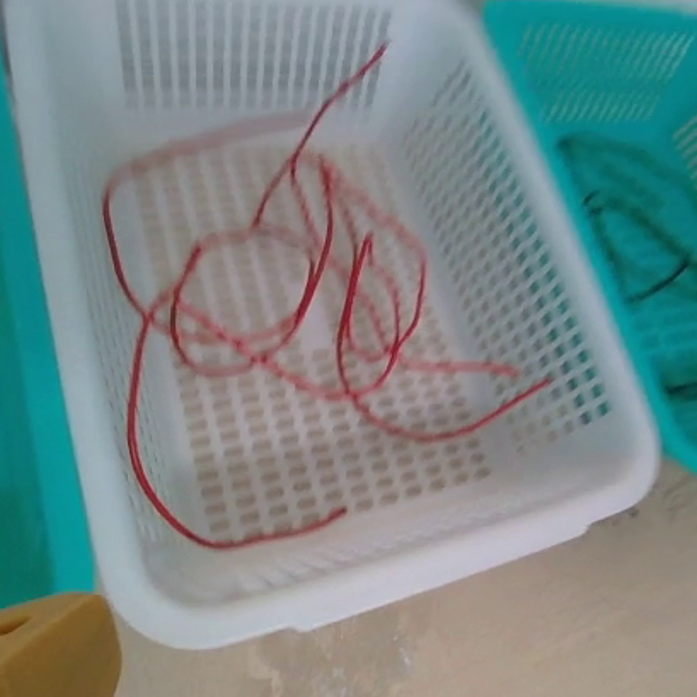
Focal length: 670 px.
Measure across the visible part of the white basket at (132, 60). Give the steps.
True span ≈ 26.7 cm
Edges: (53, 323), (568, 224)
Span in pixels = sqrt((568 - 53)^2 + (323 - 224)^2) = 524 px
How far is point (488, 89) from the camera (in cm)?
41.2
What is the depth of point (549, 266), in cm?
38.6
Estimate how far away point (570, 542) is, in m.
0.424
